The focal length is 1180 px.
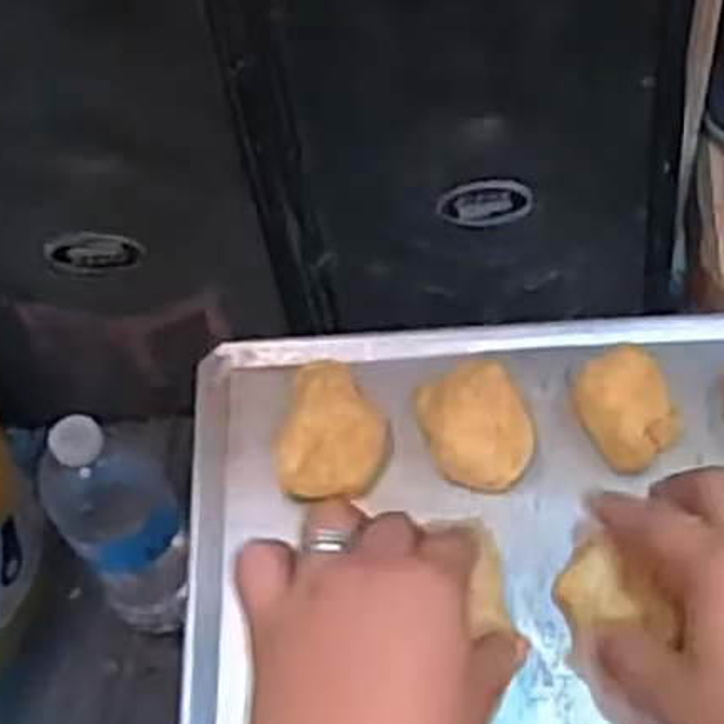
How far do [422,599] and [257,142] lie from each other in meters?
0.496

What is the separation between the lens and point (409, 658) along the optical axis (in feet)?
1.237

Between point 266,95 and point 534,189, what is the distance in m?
0.207

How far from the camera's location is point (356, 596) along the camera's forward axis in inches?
15.52

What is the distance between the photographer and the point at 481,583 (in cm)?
46.8

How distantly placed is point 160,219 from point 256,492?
40.8cm

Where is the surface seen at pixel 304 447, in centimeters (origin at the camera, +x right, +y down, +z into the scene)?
(-2.3, 3.7, 51.2)

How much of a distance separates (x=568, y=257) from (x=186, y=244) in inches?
11.40

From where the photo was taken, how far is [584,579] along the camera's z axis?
46.7 cm

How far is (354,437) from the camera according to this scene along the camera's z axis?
0.513 m

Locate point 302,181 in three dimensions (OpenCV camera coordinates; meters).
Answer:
(-0.039, -0.126, 0.849)

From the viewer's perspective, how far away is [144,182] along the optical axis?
87.0cm

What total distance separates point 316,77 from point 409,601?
48.9 centimetres

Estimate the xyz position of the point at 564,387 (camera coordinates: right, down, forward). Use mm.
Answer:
(94, 12, 537)

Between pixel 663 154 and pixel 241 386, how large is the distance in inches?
16.17

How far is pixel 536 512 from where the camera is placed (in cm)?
50.6

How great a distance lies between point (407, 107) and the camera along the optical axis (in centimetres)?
82.8

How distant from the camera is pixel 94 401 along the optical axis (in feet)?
3.217
